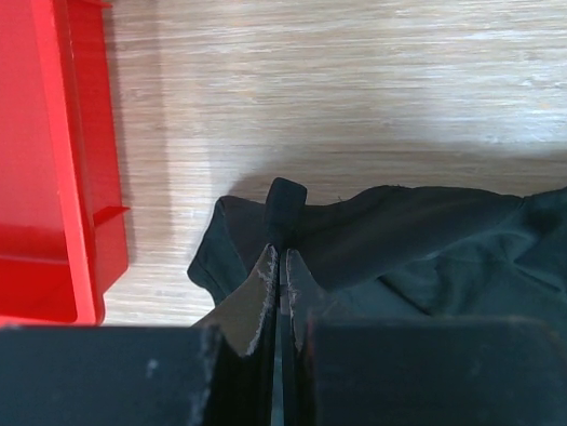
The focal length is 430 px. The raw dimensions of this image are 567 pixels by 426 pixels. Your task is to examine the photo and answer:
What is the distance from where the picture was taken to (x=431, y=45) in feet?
0.865

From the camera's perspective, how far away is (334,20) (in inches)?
10.62

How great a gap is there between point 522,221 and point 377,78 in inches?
5.27

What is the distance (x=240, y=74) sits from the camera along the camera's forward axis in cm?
29.2

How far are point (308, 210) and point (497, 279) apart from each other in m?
0.140

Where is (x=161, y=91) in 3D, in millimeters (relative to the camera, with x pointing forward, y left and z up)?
(307, 88, 88)

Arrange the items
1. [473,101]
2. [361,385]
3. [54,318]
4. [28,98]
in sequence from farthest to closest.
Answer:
[28,98] > [54,318] > [473,101] > [361,385]

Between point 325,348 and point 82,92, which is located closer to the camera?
point 325,348

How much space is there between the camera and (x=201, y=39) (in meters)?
0.290

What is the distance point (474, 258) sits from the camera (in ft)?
0.955

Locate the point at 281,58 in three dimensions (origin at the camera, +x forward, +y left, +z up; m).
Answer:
(0.284, 0.001, 0.104)

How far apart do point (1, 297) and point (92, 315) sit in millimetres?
91

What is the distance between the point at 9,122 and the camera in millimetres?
336

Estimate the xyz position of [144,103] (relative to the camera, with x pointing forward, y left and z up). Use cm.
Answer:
(31.2, 10.2, 8.1)

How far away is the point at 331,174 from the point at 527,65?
0.466ft

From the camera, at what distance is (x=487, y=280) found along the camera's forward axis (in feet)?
0.958

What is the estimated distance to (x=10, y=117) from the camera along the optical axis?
13.15 inches

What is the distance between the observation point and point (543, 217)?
27.5 cm

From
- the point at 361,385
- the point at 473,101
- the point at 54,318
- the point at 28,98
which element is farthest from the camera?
the point at 28,98

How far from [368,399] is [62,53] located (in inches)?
10.29

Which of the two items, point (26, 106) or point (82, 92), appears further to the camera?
point (26, 106)

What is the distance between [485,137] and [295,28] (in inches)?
5.68

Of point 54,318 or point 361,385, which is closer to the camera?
point 361,385
